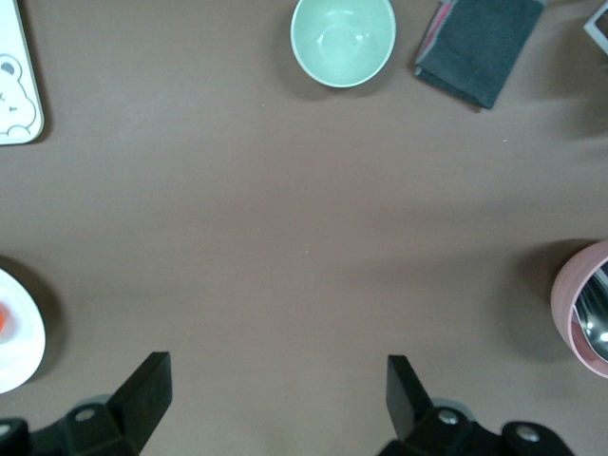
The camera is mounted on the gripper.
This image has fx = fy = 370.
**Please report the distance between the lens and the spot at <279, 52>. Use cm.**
47.5

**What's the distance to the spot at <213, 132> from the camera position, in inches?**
19.6

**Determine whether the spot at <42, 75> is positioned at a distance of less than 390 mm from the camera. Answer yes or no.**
no

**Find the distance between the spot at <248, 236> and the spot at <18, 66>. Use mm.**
371

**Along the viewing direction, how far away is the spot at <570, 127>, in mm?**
495

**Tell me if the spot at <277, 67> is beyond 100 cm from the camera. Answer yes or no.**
no

